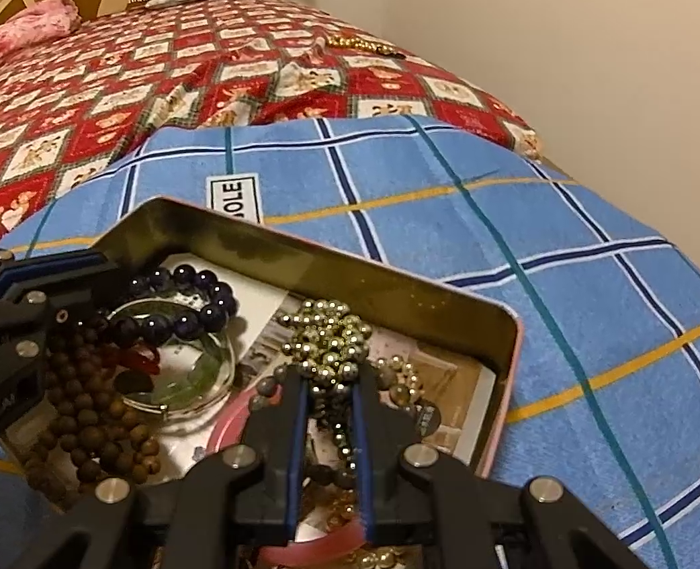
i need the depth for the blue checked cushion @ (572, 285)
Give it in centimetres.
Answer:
21.1 centimetres
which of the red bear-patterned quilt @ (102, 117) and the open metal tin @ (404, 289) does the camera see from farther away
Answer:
the red bear-patterned quilt
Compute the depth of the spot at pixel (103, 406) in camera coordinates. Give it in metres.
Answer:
0.126 metres
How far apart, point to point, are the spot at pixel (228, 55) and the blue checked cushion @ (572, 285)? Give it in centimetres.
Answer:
54.0 centimetres
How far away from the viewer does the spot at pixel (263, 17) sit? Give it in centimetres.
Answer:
87.1 centimetres
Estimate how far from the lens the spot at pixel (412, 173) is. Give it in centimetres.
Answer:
28.2 centimetres
